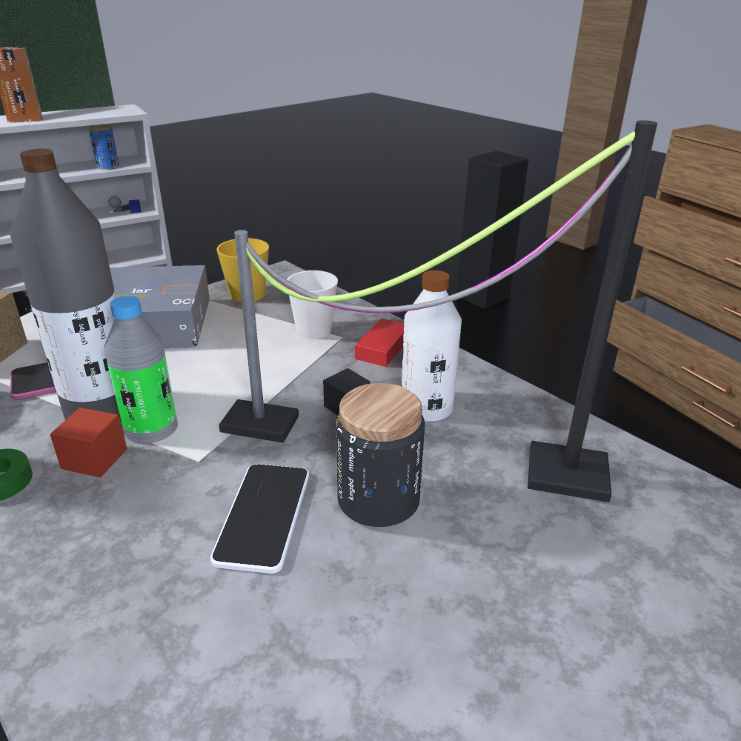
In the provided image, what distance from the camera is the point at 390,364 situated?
35.96 inches

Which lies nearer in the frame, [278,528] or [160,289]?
[278,528]

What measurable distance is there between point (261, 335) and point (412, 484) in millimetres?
429

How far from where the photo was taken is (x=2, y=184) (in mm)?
1877

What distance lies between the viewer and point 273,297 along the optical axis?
3.568 feet

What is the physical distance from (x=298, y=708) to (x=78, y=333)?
0.451 meters

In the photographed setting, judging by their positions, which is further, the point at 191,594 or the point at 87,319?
the point at 87,319

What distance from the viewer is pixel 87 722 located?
0.487 meters

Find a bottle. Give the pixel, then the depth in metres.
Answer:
(66, 284), 0.684 metres

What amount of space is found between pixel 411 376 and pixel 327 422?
0.117 meters

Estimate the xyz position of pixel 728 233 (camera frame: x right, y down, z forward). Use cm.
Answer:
(91.8, -35.2, 168.6)

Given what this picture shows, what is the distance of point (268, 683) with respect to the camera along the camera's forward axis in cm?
51.4

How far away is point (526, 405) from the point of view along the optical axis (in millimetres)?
834

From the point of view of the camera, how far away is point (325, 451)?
754 millimetres

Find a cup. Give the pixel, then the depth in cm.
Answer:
(313, 313), 94.0 cm

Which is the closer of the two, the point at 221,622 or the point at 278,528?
the point at 221,622

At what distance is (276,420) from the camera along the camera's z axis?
775mm

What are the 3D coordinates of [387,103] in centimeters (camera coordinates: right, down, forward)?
(16.5, -252.7, 622.5)

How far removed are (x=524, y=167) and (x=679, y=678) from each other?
2175mm
